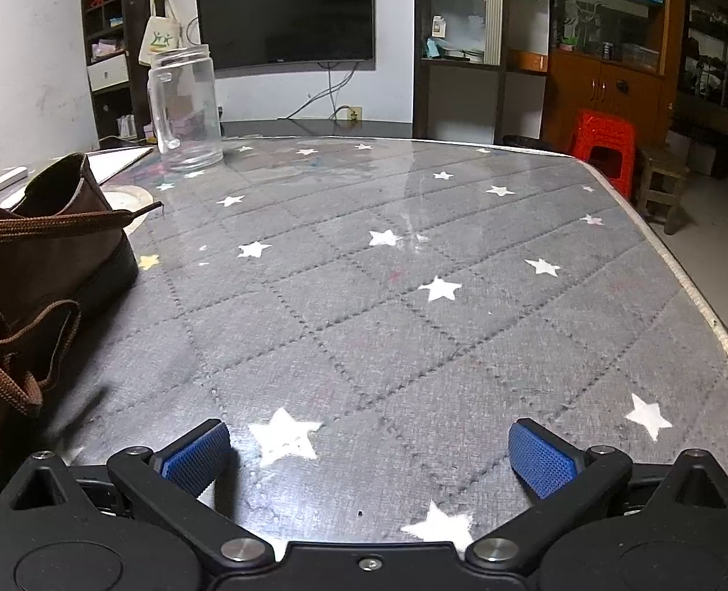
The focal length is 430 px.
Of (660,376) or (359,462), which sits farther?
(660,376)

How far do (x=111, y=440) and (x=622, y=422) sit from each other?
19.9 cm

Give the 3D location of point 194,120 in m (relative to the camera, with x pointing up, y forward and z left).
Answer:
(0.188, 0.406, 0.180)

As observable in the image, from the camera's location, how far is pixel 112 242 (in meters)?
0.196

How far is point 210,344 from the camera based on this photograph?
183 millimetres

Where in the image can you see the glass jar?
(184, 108)

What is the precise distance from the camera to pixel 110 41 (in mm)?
1996

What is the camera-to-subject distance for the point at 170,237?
0.276 meters

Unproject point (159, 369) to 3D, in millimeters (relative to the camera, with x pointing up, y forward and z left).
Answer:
(-31, 167, 87)

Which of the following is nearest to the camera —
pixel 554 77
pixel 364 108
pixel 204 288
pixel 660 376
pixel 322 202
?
pixel 660 376

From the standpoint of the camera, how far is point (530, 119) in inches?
81.29

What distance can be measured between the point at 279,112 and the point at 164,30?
3.136ft

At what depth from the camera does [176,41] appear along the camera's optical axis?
7.103 ft

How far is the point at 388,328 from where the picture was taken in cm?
19.6

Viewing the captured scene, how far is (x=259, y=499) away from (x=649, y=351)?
0.192 metres

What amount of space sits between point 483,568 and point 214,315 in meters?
0.179

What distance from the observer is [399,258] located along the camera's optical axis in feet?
0.822

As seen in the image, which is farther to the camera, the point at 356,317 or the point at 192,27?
the point at 192,27
